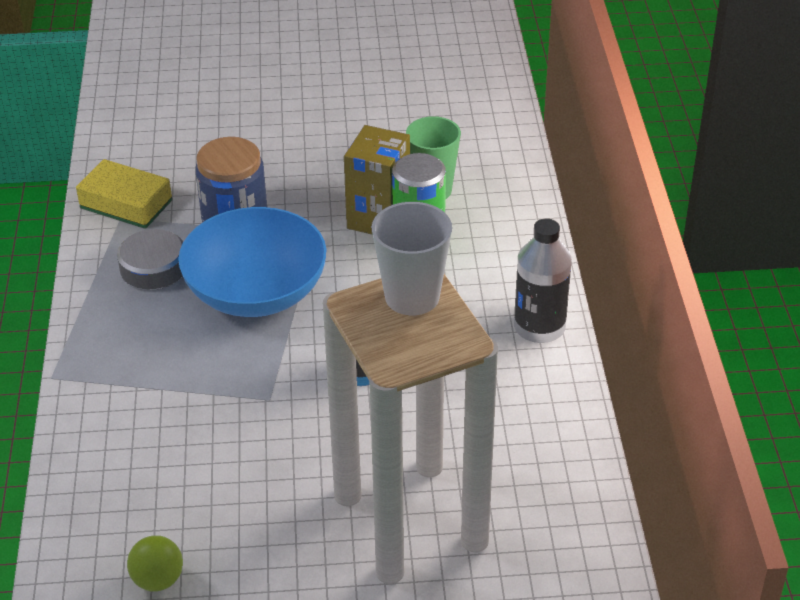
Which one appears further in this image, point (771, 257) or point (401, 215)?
point (771, 257)

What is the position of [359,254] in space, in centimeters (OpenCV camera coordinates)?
(-5.2, -5.8, 195.8)

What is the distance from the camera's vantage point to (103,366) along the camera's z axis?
1.813 m

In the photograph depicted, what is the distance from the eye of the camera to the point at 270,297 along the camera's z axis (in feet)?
6.210

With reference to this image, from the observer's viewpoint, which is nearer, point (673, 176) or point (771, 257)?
point (771, 257)

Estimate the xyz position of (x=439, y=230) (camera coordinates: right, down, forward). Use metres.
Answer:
(0.037, -0.065, 1.439)

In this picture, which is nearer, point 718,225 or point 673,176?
point 718,225

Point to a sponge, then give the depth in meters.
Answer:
[124, 193], 1.994 meters

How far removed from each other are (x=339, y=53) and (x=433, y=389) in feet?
2.809

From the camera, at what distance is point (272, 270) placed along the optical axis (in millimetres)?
1930

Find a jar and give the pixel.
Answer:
[229, 176]

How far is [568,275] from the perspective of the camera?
1.784 metres

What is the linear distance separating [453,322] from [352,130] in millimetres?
764

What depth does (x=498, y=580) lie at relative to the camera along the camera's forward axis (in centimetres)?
157.9

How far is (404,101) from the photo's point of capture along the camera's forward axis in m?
2.205

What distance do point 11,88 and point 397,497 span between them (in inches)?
72.59

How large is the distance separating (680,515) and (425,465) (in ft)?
1.068

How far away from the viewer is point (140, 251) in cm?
191.2

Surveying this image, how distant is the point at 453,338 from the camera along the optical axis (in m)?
1.430
